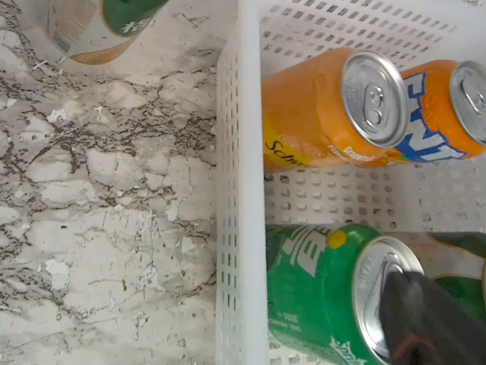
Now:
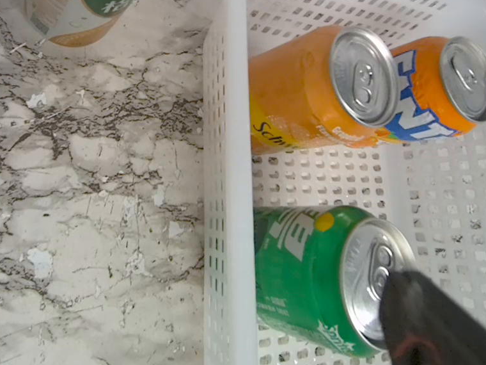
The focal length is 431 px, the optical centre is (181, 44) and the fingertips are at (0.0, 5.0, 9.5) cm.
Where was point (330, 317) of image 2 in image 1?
[342, 334]
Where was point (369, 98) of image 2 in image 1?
[379, 119]
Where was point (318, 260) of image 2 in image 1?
[331, 277]
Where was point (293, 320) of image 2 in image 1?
[305, 336]
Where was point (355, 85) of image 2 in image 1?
[365, 106]
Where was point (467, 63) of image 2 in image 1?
[476, 86]
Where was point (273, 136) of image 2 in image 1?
[285, 154]
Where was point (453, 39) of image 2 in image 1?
[463, 62]
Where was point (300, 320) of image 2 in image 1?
[312, 336]
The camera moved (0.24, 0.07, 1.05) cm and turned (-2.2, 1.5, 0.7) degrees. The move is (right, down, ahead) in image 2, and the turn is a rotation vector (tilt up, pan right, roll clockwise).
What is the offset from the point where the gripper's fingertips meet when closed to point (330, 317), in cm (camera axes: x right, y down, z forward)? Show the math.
In image 1: (342, 334)
Lens distortion: small, but non-square pixels can throw off triangulation
Depth ≈ 19.6 cm
Right of the camera ≈ 6.8 cm
Down from the camera ≈ 11.6 cm
From the fingertips = (right, down, depth) - fingertips = (6.8, 11.6, 19.6) - (0.0, 5.0, 9.5) = (6.8, 6.6, 10.1) cm
Between the fingers? no
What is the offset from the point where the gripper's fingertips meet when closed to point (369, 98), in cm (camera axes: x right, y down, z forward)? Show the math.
In image 1: (379, 119)
Lens distortion: small
With the camera's turn undone = (379, 119) rotated by (2.2, -1.5, -0.7) degrees = (365, 99)
Parallax in x = 365 - 369 = -4 px, too small to triangulate
Depth ≈ 23.5 cm
Right of the camera ≈ 10.2 cm
Down from the camera ≈ 2.7 cm
From the fingertips = (right, down, depth) - fingertips = (10.2, 2.7, 23.5) - (0.0, 5.0, 9.5) = (10.2, -2.3, 14.0) cm
Between the fingers? no
